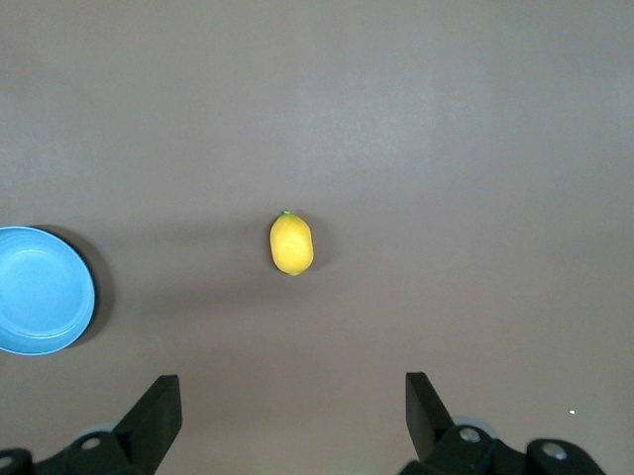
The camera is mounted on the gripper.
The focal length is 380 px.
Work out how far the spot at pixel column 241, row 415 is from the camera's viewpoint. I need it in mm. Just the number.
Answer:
633
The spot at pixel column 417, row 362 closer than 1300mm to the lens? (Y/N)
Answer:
Y
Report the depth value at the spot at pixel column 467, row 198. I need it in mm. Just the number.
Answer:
577
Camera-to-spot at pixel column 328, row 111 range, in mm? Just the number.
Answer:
549
